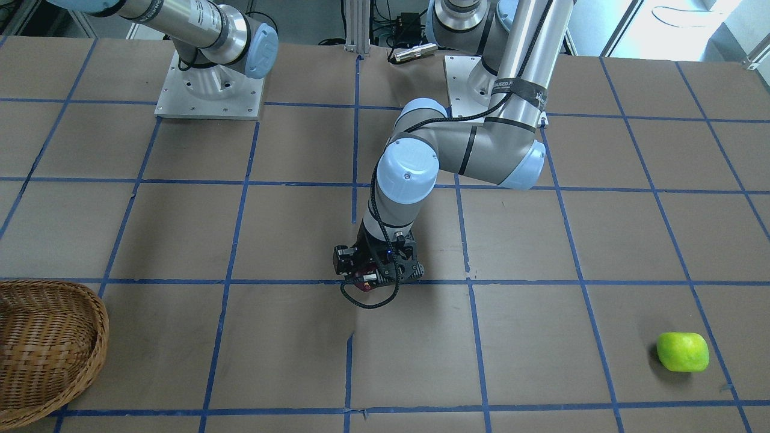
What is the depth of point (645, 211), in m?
0.975
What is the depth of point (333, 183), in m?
0.971
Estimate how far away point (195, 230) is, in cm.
89.9
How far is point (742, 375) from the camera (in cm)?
79.8
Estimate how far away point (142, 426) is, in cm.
70.5
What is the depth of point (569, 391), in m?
0.766
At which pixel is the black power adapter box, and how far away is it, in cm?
(408, 27), 224.2 cm
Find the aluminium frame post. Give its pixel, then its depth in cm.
(357, 33), 114.5 cm
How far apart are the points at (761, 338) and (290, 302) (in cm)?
93.7
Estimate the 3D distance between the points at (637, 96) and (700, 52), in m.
1.997
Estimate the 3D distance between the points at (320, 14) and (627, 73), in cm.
169.8
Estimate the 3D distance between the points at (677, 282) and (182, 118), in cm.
119.4
